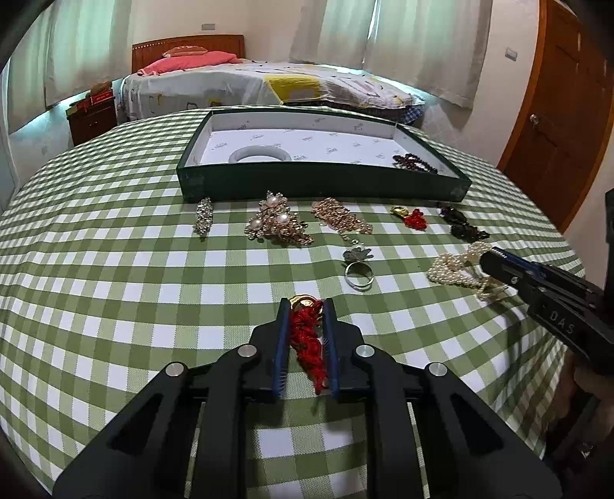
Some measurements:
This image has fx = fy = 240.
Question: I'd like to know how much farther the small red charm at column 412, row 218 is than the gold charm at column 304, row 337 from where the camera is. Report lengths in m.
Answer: 0.09 meters

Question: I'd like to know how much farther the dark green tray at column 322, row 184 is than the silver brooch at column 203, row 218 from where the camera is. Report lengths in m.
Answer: 0.04 meters

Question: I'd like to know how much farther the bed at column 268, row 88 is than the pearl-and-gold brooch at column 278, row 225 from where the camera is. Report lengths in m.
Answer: 0.35 meters

